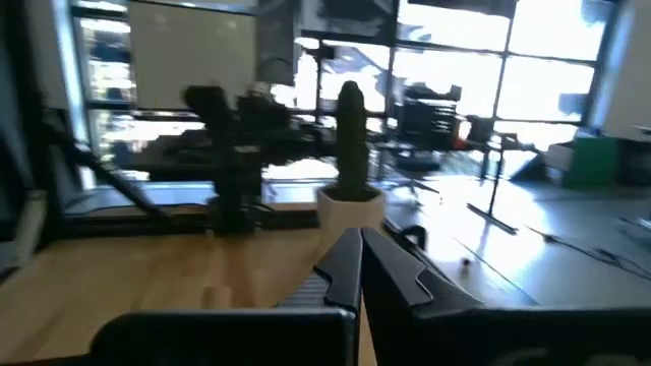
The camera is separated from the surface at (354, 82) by 2 ft.
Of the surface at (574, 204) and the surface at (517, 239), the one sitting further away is the surface at (574, 204).
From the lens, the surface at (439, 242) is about 9 ft away.
